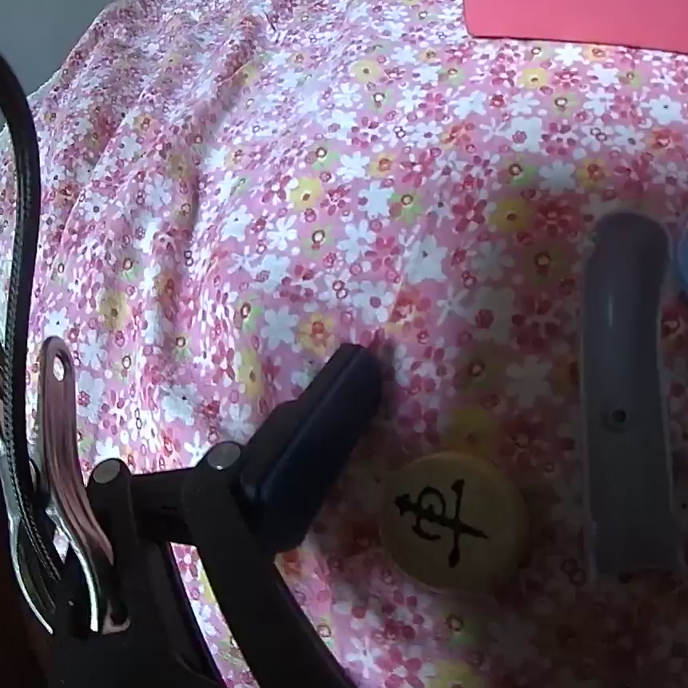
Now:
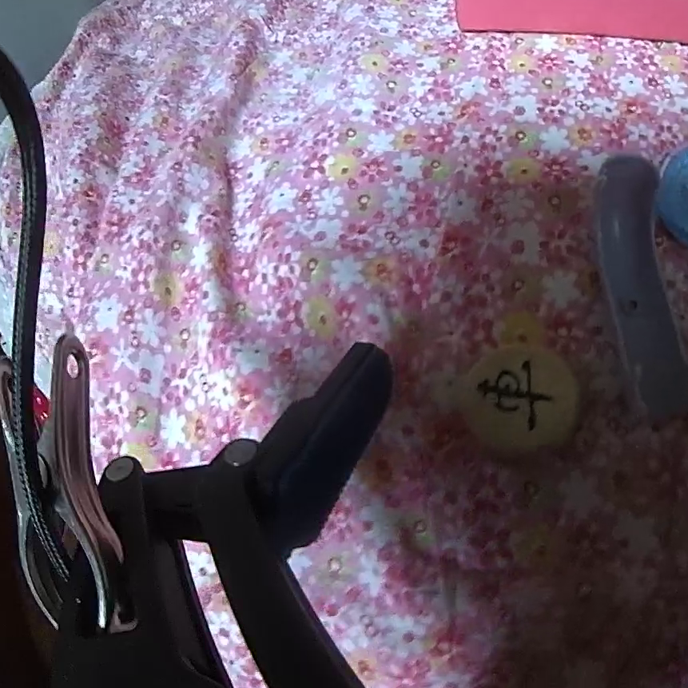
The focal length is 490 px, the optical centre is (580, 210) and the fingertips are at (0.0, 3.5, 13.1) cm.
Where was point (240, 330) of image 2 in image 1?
[173, 370]
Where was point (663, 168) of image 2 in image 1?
out of view
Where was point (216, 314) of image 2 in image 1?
[152, 348]
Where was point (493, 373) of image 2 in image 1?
[417, 487]
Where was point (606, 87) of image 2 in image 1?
[633, 112]
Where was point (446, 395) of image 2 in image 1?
[371, 493]
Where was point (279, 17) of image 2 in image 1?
[285, 15]
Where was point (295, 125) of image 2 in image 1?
[272, 138]
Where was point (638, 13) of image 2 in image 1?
[685, 21]
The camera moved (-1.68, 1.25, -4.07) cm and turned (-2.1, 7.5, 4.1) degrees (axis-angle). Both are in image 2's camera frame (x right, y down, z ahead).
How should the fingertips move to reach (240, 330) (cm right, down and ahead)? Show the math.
In image 1: (173, 370)
Lens distortion: too large to triangulate
Estimated depth ~ 12.3 cm
Right of the camera ~ -10.6 cm
Down from the camera ~ 3.7 cm
From the fingertips = (right, down, depth) - fingertips = (-10.6, 3.7, 12.3) - (0.0, 3.5, 13.1) = (-10.6, 0.2, -0.8) cm
Would the fingertips close on that exact spot? no
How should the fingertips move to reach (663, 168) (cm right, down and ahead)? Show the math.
In image 1: out of view, so can't triangulate
Estimated depth ~ 17.7 cm
Right of the camera = (x - centre x) * depth / focal length = (663 - 580) * 17.7 / 490 = 3.0 cm
Down from the camera = (y - centre y) * depth / focal length = (168 - 210) * 17.7 / 490 = -1.5 cm
From the fingertips = (right, down, depth) - fingertips = (3.0, -1.5, 17.7) - (0.0, 3.5, 13.1) = (3.0, -5.0, 4.6) cm
Would the fingertips close on that exact spot? no
